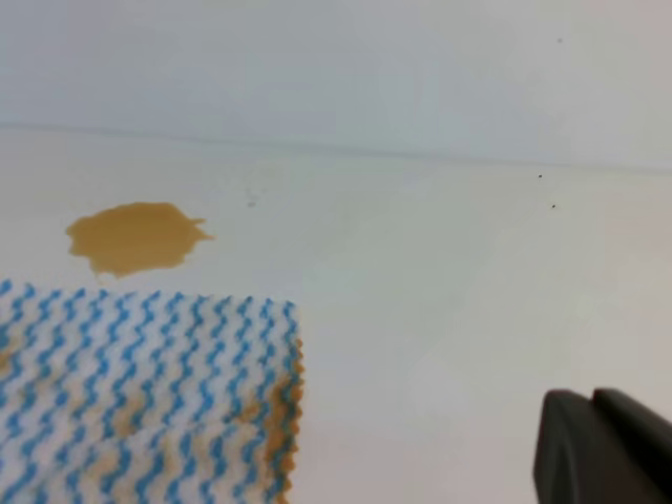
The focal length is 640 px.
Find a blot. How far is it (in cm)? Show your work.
Pixel: (134, 237)
Opposite edges: (69, 250), (200, 226)
Span in the image = sqrt((200 - 69)^2 + (250 - 226)^2) = 133 px
Physical span ≈ 8.8 cm
Distance = focal length * physical span / span in the image = 640 * 8.8 / 133 = 42.3 cm
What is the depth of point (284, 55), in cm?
55.4
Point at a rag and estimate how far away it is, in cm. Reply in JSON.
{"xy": [138, 399], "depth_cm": 31.8}
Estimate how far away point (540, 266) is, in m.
0.472
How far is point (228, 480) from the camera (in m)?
0.291
